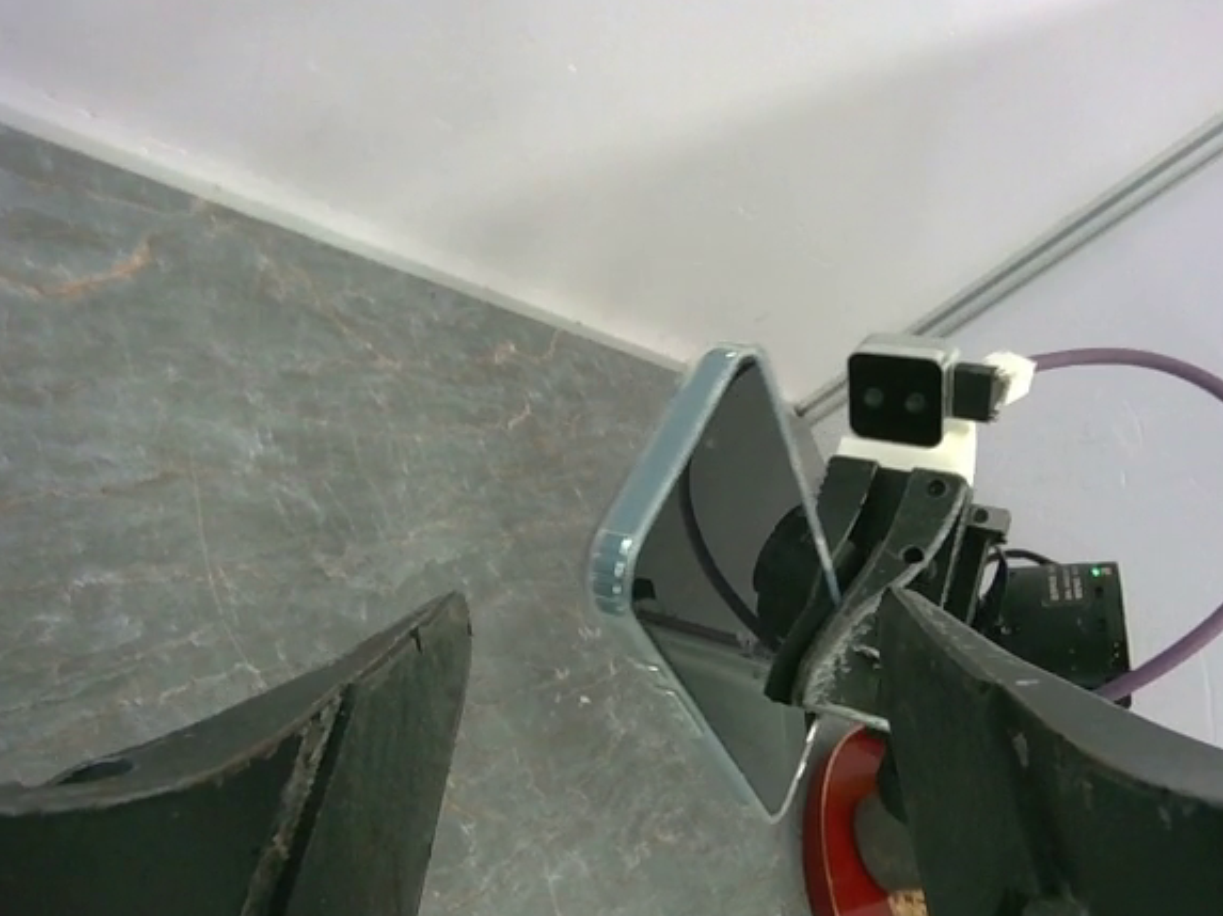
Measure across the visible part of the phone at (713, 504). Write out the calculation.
Real size ≈ 9.2 cm
Edge pixels: (693, 730), (728, 347)
Size in the image = √((728 − 693)² + (730 − 347)²) = 385 px
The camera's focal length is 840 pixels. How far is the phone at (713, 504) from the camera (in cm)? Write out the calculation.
Distance from the camera = focal length × real size ÷ size in the image = 840 × 9.2 ÷ 385 = 20.1 cm
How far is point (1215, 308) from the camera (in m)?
0.84
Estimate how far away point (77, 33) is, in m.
0.47
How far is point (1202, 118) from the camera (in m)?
0.85
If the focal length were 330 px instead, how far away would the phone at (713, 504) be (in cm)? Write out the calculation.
Distance from the camera = focal length × real size ÷ size in the image = 330 × 9.2 ÷ 385 = 7.9 cm
